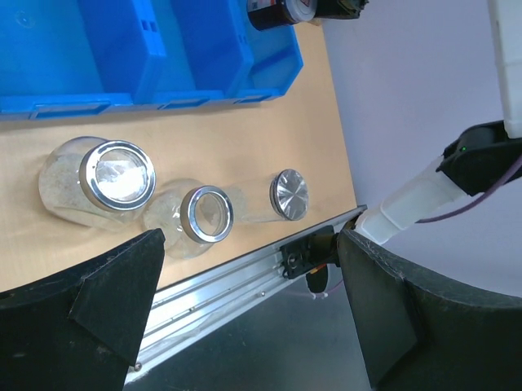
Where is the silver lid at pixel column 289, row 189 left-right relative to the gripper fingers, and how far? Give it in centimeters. 4.0 cm to the right
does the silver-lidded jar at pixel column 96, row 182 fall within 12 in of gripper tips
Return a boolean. True
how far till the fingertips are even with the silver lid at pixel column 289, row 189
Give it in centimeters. Approx. 19.1 cm
